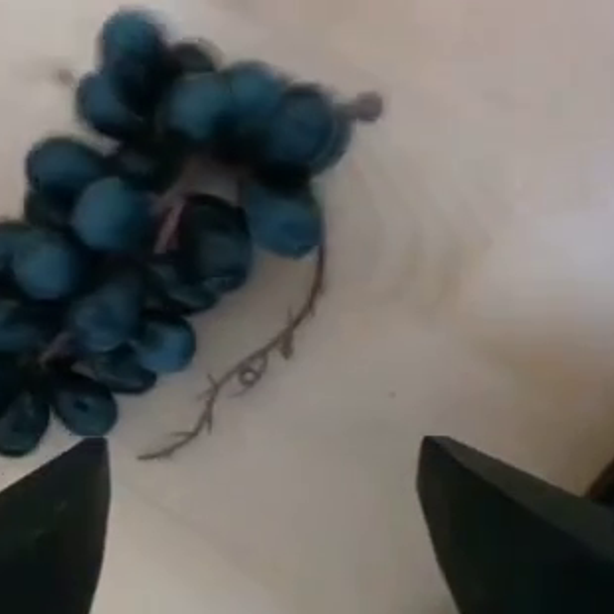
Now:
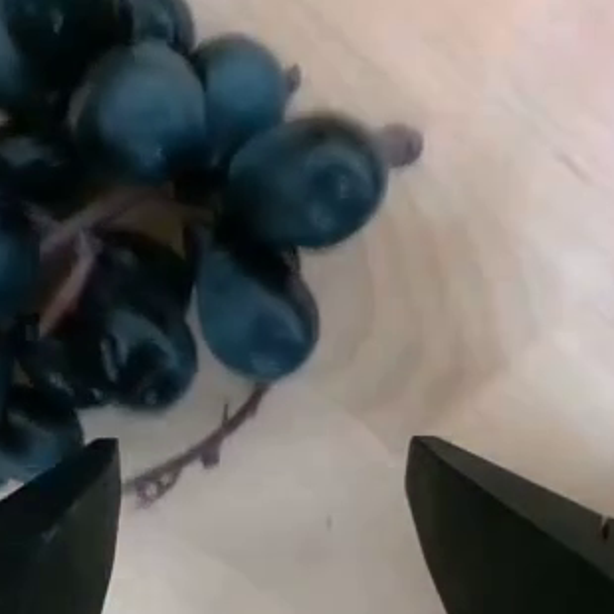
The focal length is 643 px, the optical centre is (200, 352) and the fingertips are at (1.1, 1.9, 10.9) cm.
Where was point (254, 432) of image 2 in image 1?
[315, 326]
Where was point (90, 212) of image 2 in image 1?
[176, 187]
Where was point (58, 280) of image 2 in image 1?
[160, 224]
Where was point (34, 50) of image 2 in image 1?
[131, 96]
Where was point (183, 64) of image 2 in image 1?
[213, 78]
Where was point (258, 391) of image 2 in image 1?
[312, 297]
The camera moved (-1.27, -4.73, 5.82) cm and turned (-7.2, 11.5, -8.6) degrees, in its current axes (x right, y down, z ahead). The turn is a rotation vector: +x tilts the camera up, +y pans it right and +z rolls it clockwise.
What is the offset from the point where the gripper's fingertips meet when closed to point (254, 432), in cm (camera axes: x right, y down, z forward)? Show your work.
In image 1: (315, 326)
Lens distortion: small
With the camera's turn undone = (315, 326) rotated by (7.2, -11.5, 8.6) degrees = (194, 253)
Disparity in y = 253 - 432 = -179 px
Pixels from centre = 253 - 352 = -99 px
Depth = (focal length * move down - pixels from centre * move ahead) / disparity = (643 * (-4.73) - (-99) * 5.82) / (-179) = (-3041.39 - (-576.18)) / (-179) = -2465.21 / (-179) = 13.8 cm
Right of the camera = (x - centre x) * depth / focal length = (254 - 200) * 13.8 / 643 = 1.2 cm
Down from the camera = (y - centre y) * depth / focal length = (432 - 352) * 13.8 / 643 = 1.7 cm
From the fingertips = (right, down, depth) - fingertips = (1.2, 1.7, 13.8) - (1.1, 1.9, 10.9) = (0.1, -0.2, 2.9) cm
Would the fingertips close on that exact spot? no
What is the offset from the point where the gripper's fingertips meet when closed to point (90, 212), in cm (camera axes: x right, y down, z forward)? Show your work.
In image 1: (176, 187)
Lens distortion: small
With the camera's turn undone = (176, 187) rotated by (7.2, -11.5, 8.6) degrees = (74, 80)
Disparity in y = 80 - 212 = -132 px
Pixels from centre = 80 - 352 = -272 px
Depth = (focal length * move down - pixels from centre * move ahead) / disparity = (643 * (-4.73) - (-272) * 5.82) / (-132) = (-3041.39 - (-1583.04)) / (-132) = -1458.35 / (-132) = 11.0 cm
Right of the camera = (x - centre x) * depth / focal length = (90 - 200) * 11.0 / 643 = -1.9 cm
Down from the camera = (y - centre y) * depth / focal length = (212 - 352) * 11.0 / 643 = -2.4 cm
From the fingertips = (right, down, depth) - fingertips = (-1.9, -2.4, 11.0) - (1.1, 1.9, 10.9) = (-3.0, -4.3, 0.1) cm
Would the fingertips close on that exact spot? no
